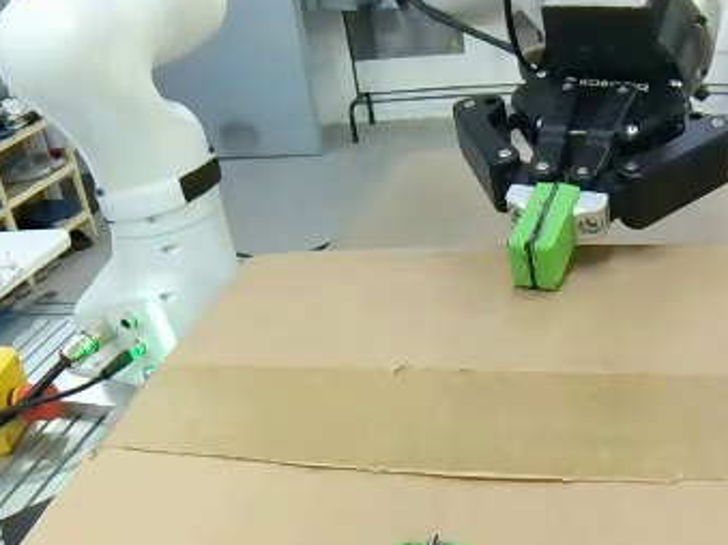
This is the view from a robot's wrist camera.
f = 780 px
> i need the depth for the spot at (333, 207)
Relative to the camera, the spot at (333, 207) sits at a depth of 10.7 feet.
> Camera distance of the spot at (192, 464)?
The distance from the camera to the spot at (192, 464) is 0.7 feet.
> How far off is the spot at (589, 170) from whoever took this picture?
The spot at (589, 170) has a depth from the camera of 1.0 feet.
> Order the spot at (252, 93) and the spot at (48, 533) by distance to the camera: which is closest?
Of the spot at (252, 93) and the spot at (48, 533), nearest the camera position is the spot at (48, 533).
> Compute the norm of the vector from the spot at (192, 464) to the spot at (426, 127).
The vector from the spot at (192, 464) to the spot at (426, 127) has a length of 13.5 feet.
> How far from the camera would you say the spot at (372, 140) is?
From the lens, the spot at (372, 140) is about 13.4 feet away.
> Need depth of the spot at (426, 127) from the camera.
In camera coordinates, the spot at (426, 127) has a depth of 13.8 feet.
